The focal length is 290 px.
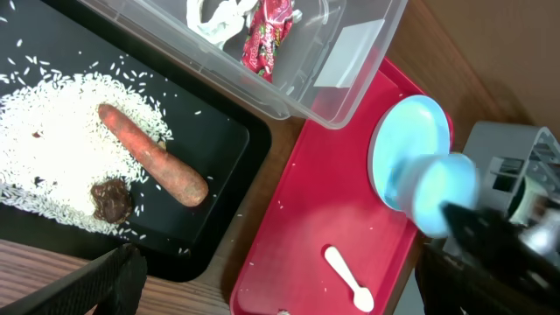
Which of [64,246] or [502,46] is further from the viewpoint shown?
[502,46]

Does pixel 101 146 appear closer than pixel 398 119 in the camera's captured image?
Yes

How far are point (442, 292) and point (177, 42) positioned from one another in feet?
0.836

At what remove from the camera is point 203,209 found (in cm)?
32.4

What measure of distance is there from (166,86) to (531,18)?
48.2 cm

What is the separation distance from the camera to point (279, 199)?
1.208 ft

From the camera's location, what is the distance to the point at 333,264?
42.5cm

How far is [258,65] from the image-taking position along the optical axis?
29.8 centimetres

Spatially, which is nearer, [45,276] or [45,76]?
[45,76]

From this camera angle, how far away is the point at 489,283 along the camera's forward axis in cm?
6.6

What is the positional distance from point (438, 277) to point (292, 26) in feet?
1.048

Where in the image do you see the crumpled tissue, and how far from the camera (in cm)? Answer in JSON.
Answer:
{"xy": [219, 16], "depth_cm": 26.8}

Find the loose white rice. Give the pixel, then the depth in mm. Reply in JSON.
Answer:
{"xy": [60, 131], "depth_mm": 249}

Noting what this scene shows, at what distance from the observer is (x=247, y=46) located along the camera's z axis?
28.9 cm

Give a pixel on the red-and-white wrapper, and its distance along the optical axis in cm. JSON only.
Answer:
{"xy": [266, 39], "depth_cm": 29.1}

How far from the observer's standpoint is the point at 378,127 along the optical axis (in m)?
0.422

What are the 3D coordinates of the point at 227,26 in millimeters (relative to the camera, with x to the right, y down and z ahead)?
(-51, -127, 272)

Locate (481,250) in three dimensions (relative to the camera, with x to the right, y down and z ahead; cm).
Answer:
(24.7, 11.3, 34.4)

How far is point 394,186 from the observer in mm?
454

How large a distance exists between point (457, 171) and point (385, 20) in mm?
263
